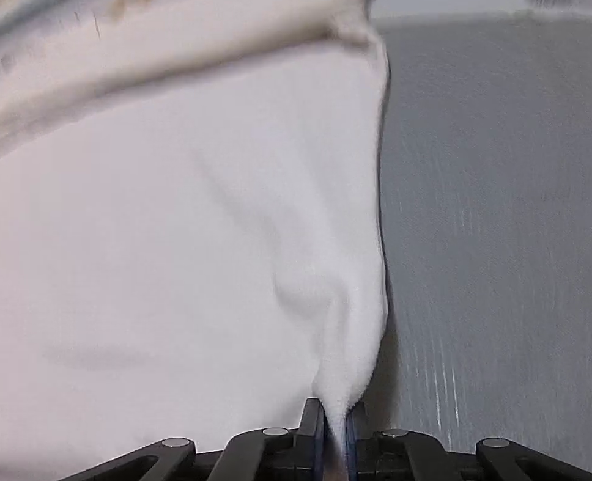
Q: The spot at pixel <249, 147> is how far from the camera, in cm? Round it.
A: 30 cm
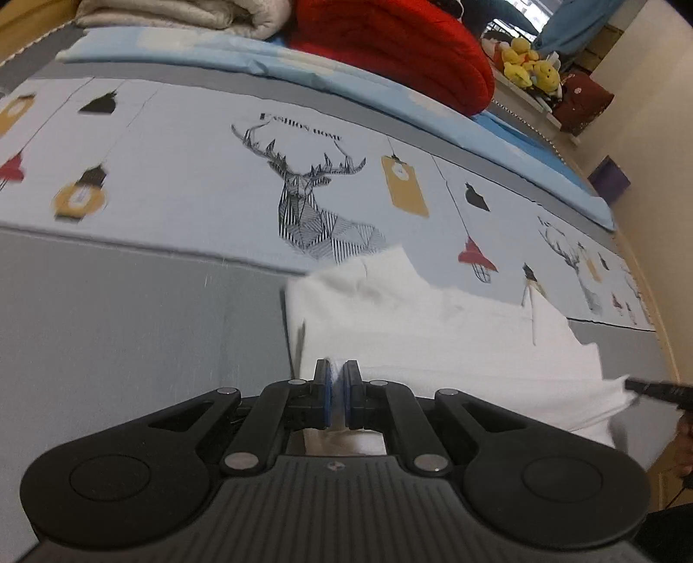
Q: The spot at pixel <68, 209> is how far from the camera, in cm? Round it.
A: 22 cm
